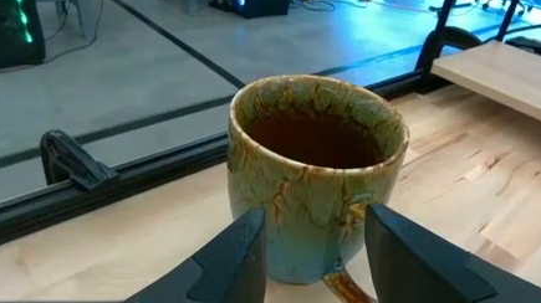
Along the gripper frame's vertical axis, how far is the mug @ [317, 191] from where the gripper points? down by 2.6 cm
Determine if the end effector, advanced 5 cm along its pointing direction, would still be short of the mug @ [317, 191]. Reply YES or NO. YES
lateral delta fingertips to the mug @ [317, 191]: right by 0.8 cm
